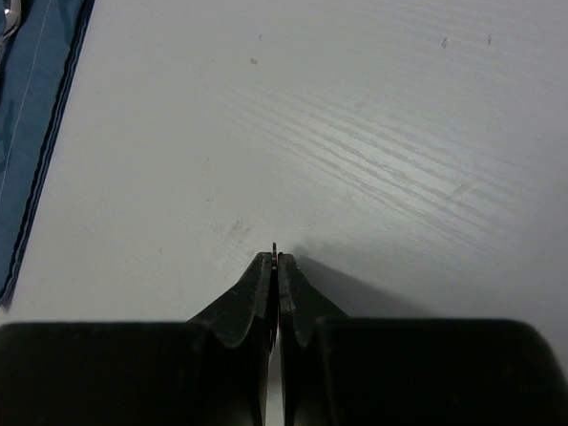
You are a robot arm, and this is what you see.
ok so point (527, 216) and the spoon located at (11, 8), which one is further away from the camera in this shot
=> The spoon located at (11, 8)
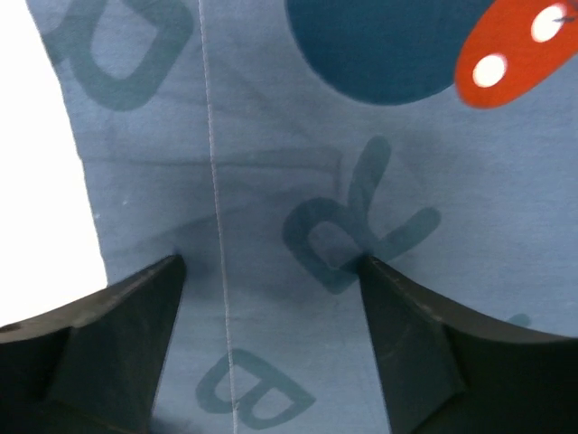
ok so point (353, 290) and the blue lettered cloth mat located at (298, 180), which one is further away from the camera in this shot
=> Point (353, 290)
